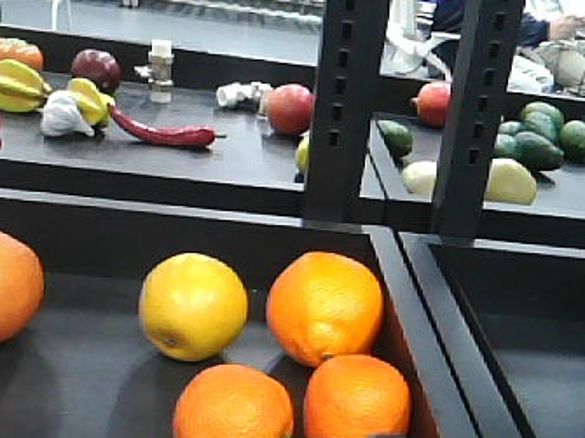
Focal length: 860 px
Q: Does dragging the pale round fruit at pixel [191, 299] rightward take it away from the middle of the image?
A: No
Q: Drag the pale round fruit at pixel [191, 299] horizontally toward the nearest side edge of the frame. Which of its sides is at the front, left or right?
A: Left
